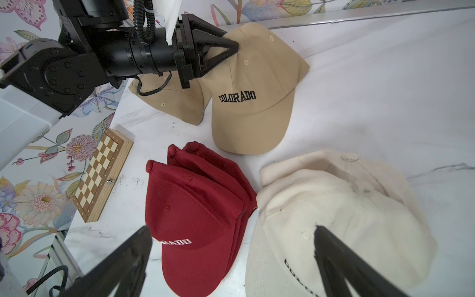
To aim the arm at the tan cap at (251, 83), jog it 0.03 meters to the right and 0.05 meters up.
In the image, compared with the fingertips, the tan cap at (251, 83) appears higher.
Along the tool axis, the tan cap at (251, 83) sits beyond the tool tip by 0.23 meters.
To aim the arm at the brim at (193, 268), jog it 0.07 meters to the left and 0.21 meters down.
